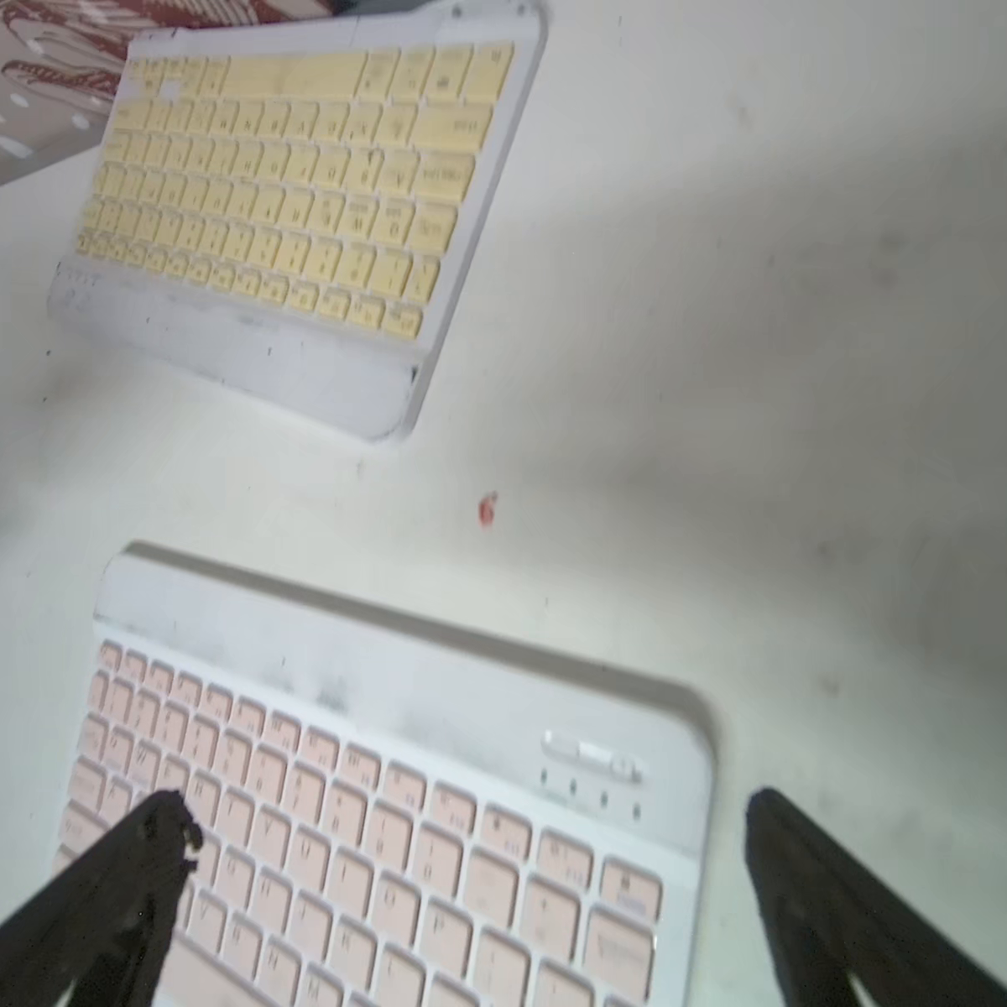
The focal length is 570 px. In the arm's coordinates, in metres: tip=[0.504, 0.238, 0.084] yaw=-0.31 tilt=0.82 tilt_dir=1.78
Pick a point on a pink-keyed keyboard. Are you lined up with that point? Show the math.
Pink-keyed keyboard: at (376, 886)
Spot straight below the gripper: (583, 751)
Error right in the picture ≈ -0.067 m
Error up in the picture ≈ -0.043 m
Picture right, in the arm's axes = (cos(yaw), sin(yaw)) = (cos(-0.31), sin(-0.31)) = (0.952, -0.305)
Picture up, in the arm's axes = (-sin(yaw), cos(yaw)) = (0.305, 0.952)
Move = error right · picture right + error up · picture up = -0.067 · (0.952, -0.305) + (-0.043) · (0.305, 0.952) = (-0.077, -0.021) m
Goal = tip + move = (0.504, 0.238) + (-0.077, -0.021) = (0.427, 0.217) m
Distance to move = √((-0.077)² + (-0.021)²) = 0.080 m
Lined up (within 0.02 m)? 0.080 ≥ 0.02, so no
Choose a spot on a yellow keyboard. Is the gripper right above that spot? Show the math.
Yellow keyboard: at (297, 169)
Spot straight below the gripper: (583, 751)
Error right in the picture ≈ -0.112 m
Error up in the picture ≈ 0.205 m
Picture right, in the arm's axes = (cos(yaw), sin(yaw)) = (cos(-0.31), sin(-0.31)) = (0.952, -0.305)
Picture up, in the arm's axes = (-sin(yaw), cos(yaw)) = (0.305, 0.952)
Move = error right · picture right + error up · picture up = -0.112 · (0.952, -0.305) + 0.205 · (0.305, 0.952) = (-0.044, 0.229) m
Goal = tip + move = (0.504, 0.238) + (-0.044, 0.229) = (0.460, 0.467) m
Distance to move = √((-0.044)² + 0.229²) = 0.233 m
Lined up (within 0.02 m)? 0.233 ≥ 0.02, so no
